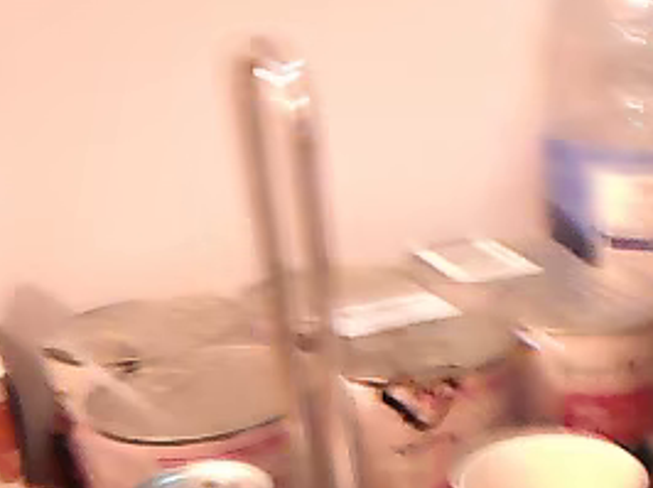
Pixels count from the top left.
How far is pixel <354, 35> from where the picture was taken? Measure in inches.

About 27.2 inches from the camera.

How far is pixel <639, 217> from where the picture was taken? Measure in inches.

About 26.3 inches from the camera.

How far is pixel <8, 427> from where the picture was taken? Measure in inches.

About 21.4 inches from the camera.

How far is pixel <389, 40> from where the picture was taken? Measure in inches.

About 27.6 inches from the camera.

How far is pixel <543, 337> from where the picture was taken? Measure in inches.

About 21.1 inches from the camera.

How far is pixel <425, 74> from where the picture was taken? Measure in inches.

About 28.2 inches from the camera.

